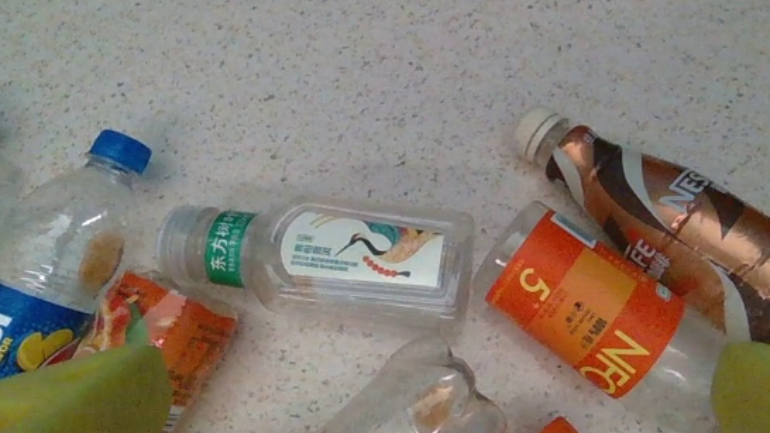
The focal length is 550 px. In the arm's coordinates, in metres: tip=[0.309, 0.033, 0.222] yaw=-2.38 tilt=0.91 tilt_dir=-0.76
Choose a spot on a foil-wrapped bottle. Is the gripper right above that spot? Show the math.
Foil-wrapped bottle: at (683, 224)
Where the gripper would land: (458, 406)
Offset right in the picture ≈ 0.107 m
Offset up in the picture ≈ 0.078 m
Picture right, in the arm's axes = (cos(yaw), sin(yaw)) = (cos(-2.38), sin(-2.38)) = (-0.724, -0.690)
Picture up, in the arm's axes = (-sin(yaw), cos(yaw)) = (0.690, -0.724)
Move = offset right × picture right + offset up × picture up = 0.107 × (-0.724, -0.690) + 0.078 × (0.690, -0.724) = (-0.024, -0.130) m
Goal = tip + move = (0.309, 0.033) + (-0.024, -0.130) = (0.285, -0.097) m
Distance to move = √((-0.024)² + (-0.130)²) = 0.132 m
Lined up (within 0.02 m)? 0.132 ≥ 0.02, so no
